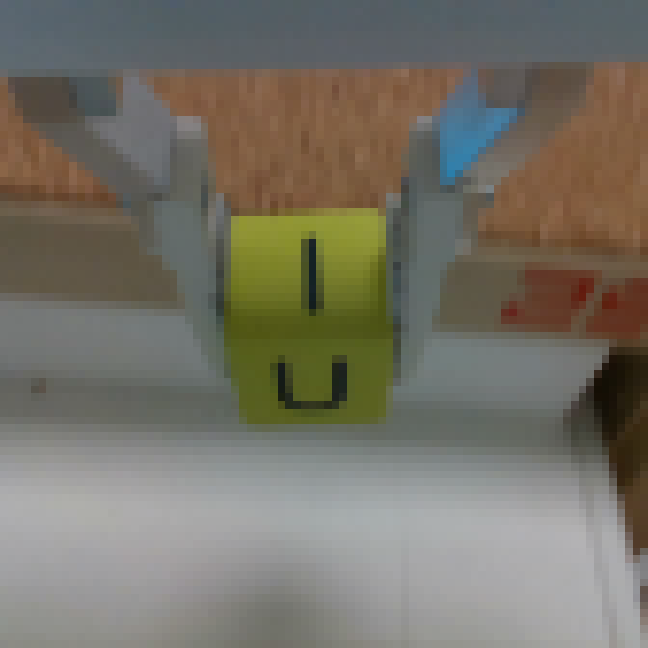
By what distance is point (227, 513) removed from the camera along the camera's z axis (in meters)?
0.30

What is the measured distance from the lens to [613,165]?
0.27 metres

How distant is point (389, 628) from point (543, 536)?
71 mm

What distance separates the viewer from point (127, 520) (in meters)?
0.29

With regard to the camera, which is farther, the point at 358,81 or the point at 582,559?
the point at 582,559

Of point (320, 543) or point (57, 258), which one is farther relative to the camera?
point (320, 543)

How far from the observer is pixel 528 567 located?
0.983 ft

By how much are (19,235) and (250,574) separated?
0.14 m

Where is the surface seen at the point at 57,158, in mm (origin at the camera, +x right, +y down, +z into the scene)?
(-77, -47, 228)

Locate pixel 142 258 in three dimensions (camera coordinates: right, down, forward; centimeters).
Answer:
(-5.4, -1.9, 23.1)

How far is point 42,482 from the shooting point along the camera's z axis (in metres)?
0.29

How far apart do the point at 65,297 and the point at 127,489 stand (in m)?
0.09

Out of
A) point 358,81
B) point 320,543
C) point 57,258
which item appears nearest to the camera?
point 57,258

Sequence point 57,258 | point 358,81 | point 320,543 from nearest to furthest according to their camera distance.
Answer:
point 57,258 → point 358,81 → point 320,543

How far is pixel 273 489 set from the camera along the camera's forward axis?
305 mm

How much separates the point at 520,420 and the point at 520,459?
15 millimetres

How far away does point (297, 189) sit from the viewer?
240mm

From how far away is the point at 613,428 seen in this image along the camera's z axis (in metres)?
0.33

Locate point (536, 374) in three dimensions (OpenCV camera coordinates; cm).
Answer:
(7.7, 1.8, 30.5)

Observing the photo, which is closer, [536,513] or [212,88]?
[212,88]

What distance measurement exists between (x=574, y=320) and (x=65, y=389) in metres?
0.19

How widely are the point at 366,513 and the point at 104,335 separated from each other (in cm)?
11.6

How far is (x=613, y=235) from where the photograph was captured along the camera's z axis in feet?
0.82
